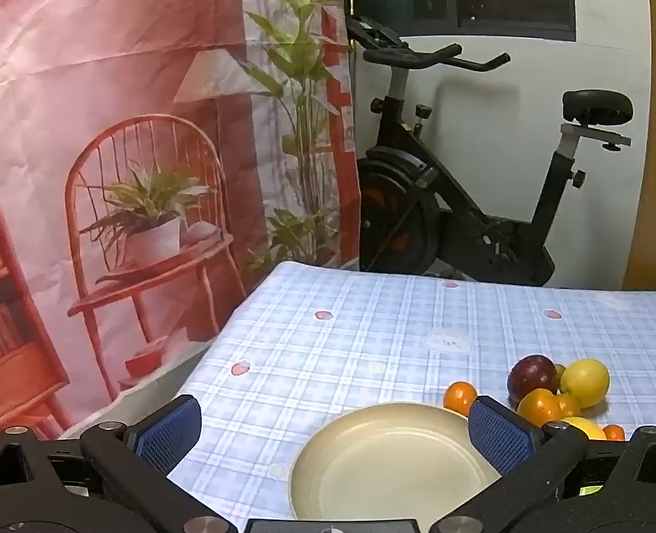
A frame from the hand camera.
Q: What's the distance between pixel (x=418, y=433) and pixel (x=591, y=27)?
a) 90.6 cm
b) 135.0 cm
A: b
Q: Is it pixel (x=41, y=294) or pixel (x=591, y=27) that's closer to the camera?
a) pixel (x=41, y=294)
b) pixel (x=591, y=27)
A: a
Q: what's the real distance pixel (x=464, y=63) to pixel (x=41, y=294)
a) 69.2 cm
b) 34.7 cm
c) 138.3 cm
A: c
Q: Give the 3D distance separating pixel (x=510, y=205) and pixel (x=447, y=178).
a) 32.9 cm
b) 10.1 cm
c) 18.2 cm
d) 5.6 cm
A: a
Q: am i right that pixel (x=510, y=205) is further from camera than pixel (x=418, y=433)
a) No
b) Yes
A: b
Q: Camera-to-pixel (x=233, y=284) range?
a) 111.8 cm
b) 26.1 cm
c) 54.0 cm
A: a
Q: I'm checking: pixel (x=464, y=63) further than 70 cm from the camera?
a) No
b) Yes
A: b
